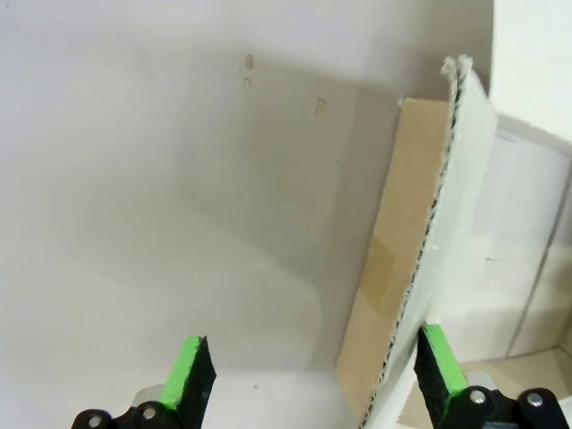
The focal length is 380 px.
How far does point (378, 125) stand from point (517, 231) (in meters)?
0.19

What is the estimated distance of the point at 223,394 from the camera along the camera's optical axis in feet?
1.06

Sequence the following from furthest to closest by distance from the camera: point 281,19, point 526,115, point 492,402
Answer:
point 281,19 → point 526,115 → point 492,402

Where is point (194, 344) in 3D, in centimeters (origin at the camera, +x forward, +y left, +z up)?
(13.1, 3.4, -4.8)

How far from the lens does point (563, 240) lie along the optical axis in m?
0.35

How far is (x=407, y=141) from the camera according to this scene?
0.26m

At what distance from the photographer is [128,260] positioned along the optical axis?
268 mm

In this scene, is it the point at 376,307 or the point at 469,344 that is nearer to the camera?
the point at 376,307

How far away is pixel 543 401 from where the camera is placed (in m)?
0.08

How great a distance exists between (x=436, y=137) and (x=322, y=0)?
0.12 m

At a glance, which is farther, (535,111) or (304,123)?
(304,123)

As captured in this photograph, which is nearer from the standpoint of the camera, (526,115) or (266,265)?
(526,115)

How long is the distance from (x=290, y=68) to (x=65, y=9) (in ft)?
0.55

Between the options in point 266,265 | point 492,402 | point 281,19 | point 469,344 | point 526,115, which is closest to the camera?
point 492,402

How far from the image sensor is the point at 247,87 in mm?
249

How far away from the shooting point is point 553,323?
0.39 metres

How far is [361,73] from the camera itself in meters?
0.26

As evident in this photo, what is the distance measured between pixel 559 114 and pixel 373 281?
0.620ft

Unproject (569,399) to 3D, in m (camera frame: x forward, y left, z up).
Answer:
(0.306, -0.325, -0.207)

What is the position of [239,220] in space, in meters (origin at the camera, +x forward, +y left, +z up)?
(0.276, 0.034, -0.005)

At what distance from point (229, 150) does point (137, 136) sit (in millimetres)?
65

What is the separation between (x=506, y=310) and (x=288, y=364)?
0.815ft

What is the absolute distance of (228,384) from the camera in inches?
12.59
